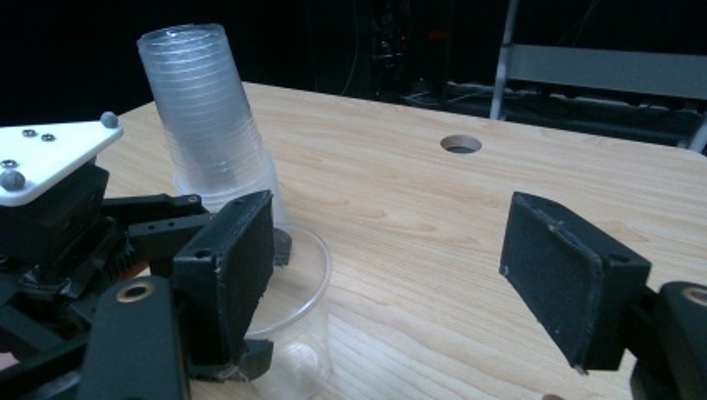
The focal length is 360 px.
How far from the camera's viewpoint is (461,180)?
0.389 metres

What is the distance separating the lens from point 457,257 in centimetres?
30.1

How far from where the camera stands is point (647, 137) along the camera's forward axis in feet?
5.117

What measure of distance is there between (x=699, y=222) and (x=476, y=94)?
1.900m

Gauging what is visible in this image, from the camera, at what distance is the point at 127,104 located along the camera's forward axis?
117.0 cm

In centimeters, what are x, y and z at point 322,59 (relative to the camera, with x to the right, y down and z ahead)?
(-13.2, -61.5, 158.5)

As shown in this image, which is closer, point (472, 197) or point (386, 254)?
point (386, 254)

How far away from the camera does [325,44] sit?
1548mm

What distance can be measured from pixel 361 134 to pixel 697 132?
4.995ft

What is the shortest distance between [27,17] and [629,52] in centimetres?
190.9

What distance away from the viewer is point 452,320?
254 mm

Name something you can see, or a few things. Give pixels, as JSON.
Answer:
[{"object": "single clear cup", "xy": [304, 275]}]

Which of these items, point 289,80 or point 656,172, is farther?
point 289,80

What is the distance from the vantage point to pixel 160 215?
0.210m

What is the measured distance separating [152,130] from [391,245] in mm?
439

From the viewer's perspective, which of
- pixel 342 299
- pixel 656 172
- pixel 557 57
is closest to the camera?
pixel 342 299

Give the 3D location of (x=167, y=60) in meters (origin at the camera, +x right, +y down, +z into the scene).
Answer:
(-0.102, -0.076, 0.198)

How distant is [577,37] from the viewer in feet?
5.240
